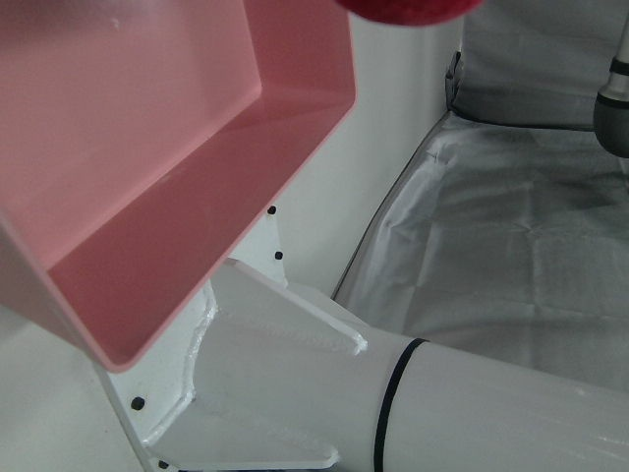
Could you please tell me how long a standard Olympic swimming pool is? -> A standard Olympic swimming pool is 50 metres long.
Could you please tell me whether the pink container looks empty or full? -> The part of the pink container that is in view looks empty.
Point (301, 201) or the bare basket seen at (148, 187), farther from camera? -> point (301, 201)
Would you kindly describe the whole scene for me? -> A pink, open container fills the upper left, with part of a fuzzy red object at the top edge. Below it is a white tubular structure with welded brackets and a black band, and wrinkled grey sheeting covers the area to the right.
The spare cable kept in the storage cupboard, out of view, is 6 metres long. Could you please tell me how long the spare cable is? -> The spare cable is 6 metres long.
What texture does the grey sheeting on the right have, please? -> Creased and wrinkled, with a slight sheen.
